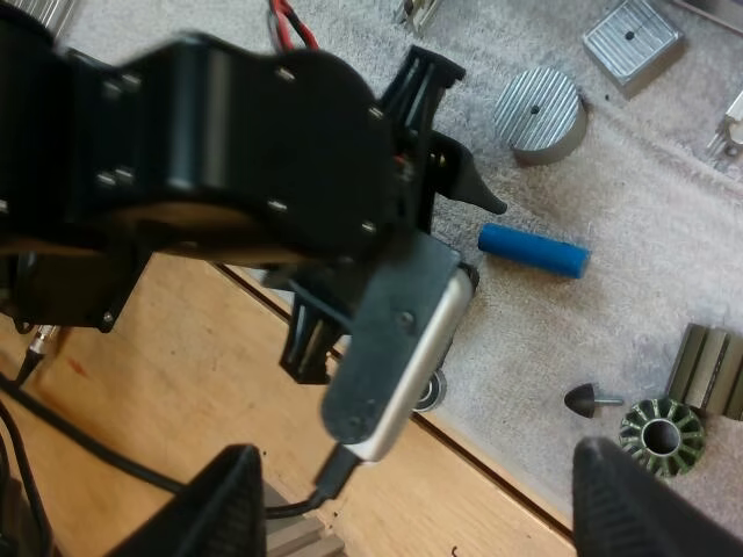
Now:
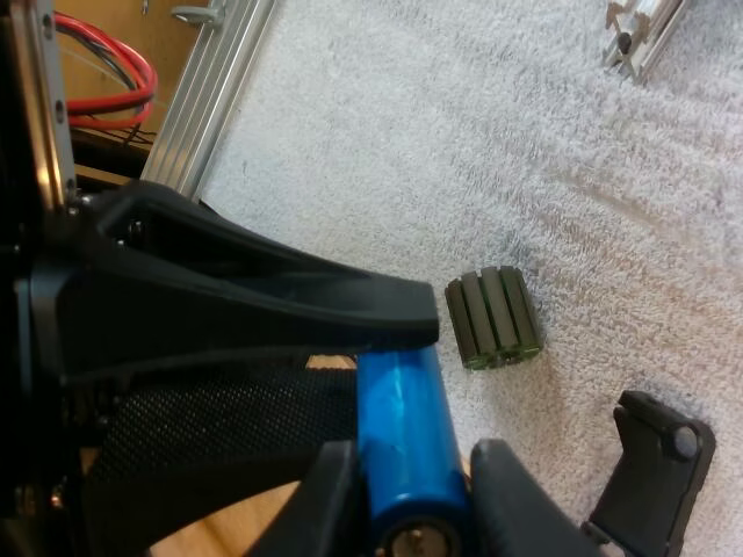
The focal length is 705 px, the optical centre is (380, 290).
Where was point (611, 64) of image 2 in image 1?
[399, 21]
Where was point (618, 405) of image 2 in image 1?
hidden
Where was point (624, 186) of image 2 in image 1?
hidden
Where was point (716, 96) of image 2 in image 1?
[467, 49]
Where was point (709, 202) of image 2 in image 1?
[462, 119]
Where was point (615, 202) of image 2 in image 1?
hidden
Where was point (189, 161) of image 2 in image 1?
hidden
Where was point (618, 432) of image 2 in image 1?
hidden
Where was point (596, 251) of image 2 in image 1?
hidden
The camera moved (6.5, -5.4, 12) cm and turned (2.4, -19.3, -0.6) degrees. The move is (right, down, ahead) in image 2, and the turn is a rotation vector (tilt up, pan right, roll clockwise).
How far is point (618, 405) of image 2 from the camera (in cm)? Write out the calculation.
Same point in image 1: hidden, so can't triangulate
Depth by eye ≈ 31.9 cm
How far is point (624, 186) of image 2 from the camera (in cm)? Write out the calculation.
Same point in image 1: hidden, so can't triangulate
Depth by eye ≈ 33.0 cm
